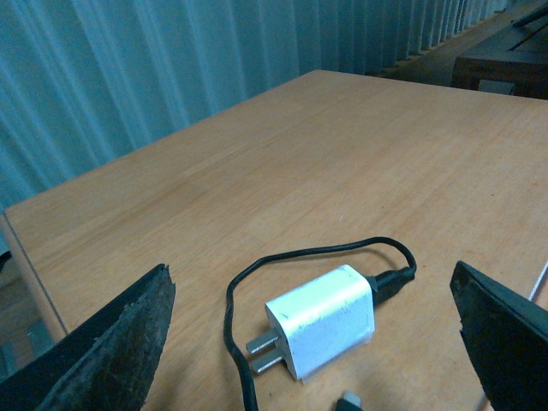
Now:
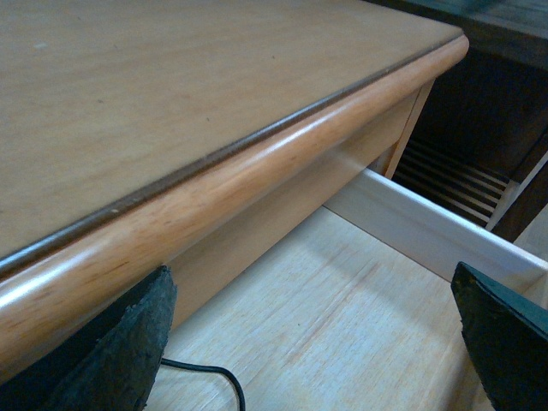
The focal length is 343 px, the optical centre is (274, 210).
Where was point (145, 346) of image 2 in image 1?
on the gripper
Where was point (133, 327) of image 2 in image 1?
on the gripper
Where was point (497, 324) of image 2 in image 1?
on the gripper
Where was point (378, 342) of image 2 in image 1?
out of view
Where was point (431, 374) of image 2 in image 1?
out of view
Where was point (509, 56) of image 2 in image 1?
out of view
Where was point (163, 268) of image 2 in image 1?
on the gripper
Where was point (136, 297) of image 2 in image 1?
on the gripper
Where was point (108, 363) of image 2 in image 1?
on the gripper
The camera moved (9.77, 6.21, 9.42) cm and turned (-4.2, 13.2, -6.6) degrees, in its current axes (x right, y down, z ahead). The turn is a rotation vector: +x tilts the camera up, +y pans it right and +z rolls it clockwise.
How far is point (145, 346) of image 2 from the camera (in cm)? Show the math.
Match in image 1: it moves with the camera, so can't triangulate
Depth by eye ~ 8.4 cm
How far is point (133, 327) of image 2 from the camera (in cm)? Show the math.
Match in image 1: it moves with the camera, so can't triangulate
Depth by eye ~ 7.8 cm
